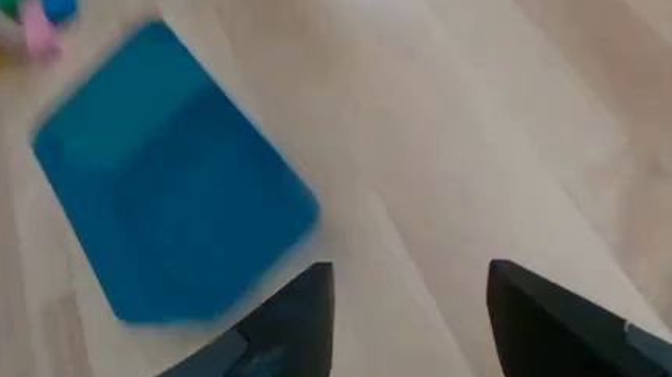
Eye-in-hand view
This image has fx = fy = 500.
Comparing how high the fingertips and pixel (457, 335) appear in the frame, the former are higher.
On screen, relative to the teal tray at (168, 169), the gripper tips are lower.
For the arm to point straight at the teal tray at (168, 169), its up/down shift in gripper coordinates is 0.05 m down.
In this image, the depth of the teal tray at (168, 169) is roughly 0.37 m.
